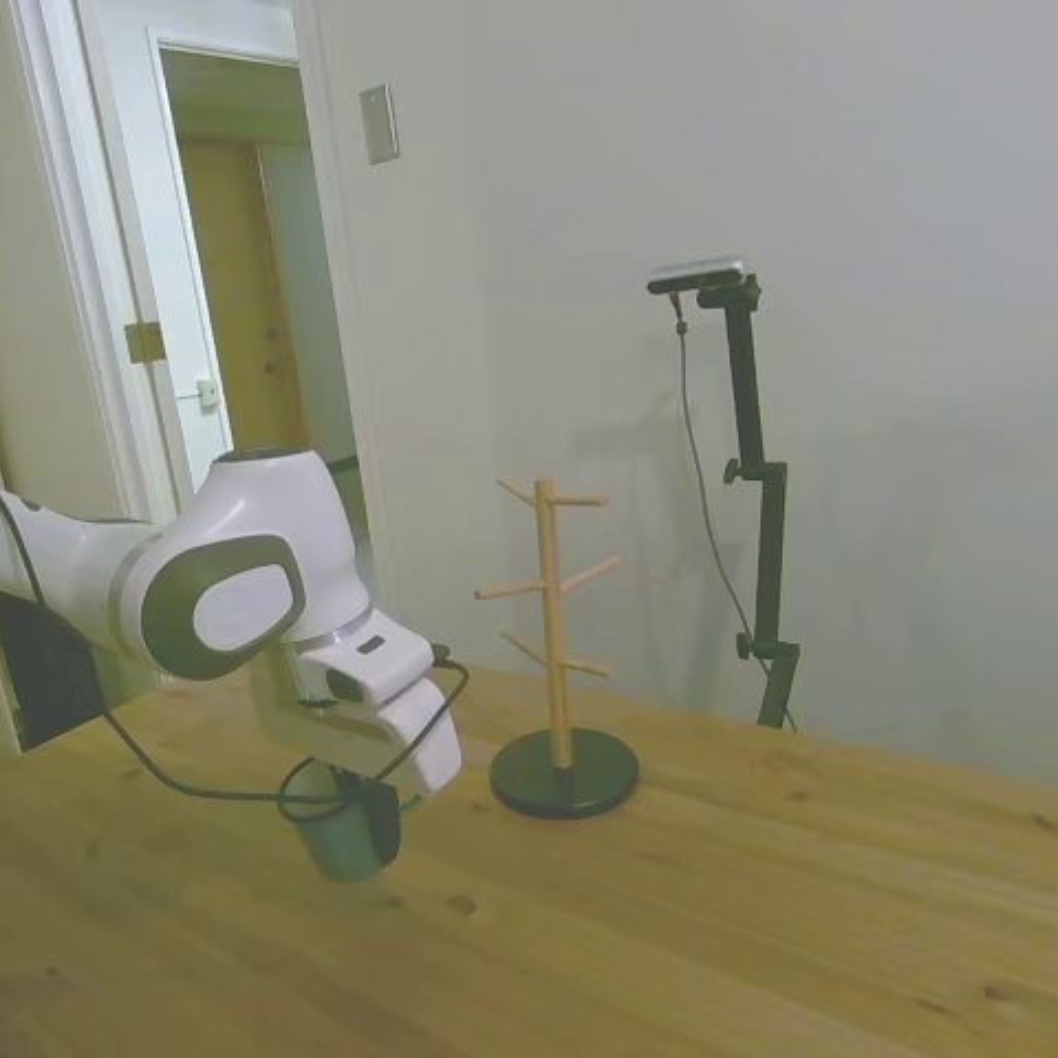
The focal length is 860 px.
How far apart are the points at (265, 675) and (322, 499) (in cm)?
18.0
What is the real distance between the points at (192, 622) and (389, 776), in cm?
19.7
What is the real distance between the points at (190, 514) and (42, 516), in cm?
10.5
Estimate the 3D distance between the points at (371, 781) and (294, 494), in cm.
23.3
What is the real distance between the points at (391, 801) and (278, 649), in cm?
16.5
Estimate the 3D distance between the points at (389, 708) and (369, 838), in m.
0.170
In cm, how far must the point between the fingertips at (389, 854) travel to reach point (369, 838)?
2.4
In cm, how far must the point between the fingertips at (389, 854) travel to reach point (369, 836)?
2.6
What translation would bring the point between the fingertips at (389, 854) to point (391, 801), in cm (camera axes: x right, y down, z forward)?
0.3, -5.1, -2.5
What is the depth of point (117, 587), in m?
0.540
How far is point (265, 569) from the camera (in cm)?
54.0
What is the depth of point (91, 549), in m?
0.592
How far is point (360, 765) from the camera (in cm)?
64.0
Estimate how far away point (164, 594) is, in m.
0.512
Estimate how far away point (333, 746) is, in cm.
65.6
